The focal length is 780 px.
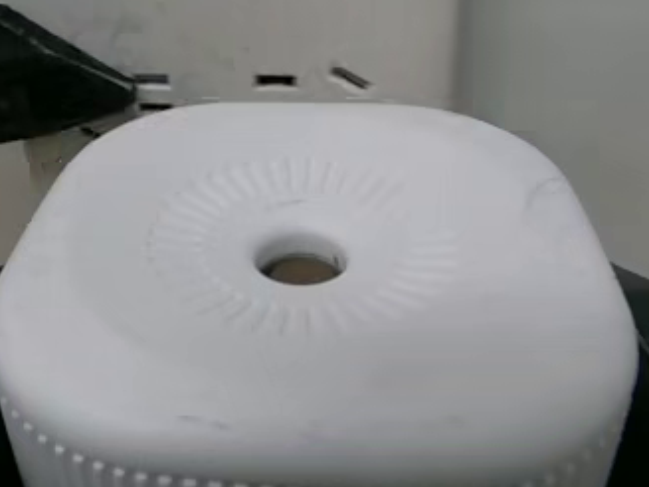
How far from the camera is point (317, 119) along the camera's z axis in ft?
0.299

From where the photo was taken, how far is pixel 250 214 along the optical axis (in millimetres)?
78

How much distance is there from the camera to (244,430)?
0.058 metres

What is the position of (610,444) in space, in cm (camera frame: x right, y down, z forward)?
(2.3, 1.6, 6.7)

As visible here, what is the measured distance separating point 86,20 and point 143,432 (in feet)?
0.365

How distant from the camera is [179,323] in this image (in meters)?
0.064

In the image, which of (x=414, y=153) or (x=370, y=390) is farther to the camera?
(x=414, y=153)

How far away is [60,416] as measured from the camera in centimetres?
5.9

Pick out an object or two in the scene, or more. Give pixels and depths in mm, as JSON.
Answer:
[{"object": "white mosquito repellent heater", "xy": [307, 315], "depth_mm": 67}]

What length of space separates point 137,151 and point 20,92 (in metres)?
0.068

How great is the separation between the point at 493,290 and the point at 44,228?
0.043 m

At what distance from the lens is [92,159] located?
84 mm

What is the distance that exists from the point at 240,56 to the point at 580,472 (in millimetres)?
105

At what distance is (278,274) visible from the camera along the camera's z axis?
7.7 cm

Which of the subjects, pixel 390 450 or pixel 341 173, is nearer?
pixel 390 450

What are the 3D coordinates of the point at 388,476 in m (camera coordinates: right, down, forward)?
(0.004, 0.017, 0.058)

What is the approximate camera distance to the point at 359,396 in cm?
6.1

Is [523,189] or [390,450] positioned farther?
[523,189]
